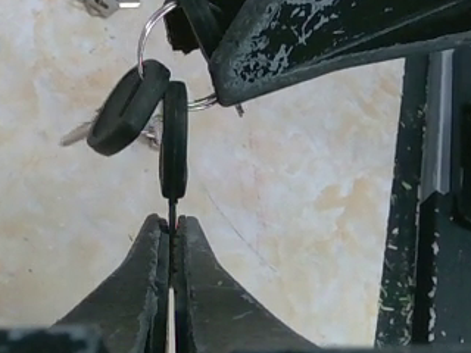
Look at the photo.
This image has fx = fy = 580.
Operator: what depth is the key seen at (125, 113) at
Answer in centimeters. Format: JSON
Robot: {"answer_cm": 12.0}
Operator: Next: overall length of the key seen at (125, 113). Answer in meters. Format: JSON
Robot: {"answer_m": 0.024}
